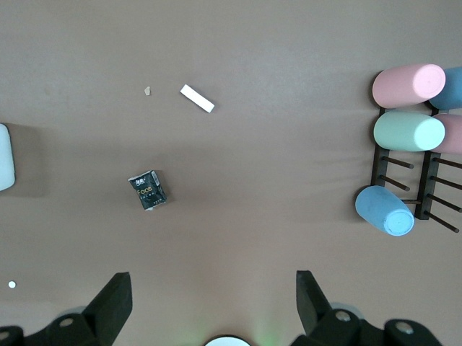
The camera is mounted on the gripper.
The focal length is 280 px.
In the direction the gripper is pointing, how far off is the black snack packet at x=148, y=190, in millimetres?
413 mm.

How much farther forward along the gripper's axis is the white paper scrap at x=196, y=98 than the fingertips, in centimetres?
41.0 cm.

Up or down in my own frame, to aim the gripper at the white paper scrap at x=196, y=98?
Up.

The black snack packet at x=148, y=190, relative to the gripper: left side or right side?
Left.

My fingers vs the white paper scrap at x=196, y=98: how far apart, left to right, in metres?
Left 0.057 m.

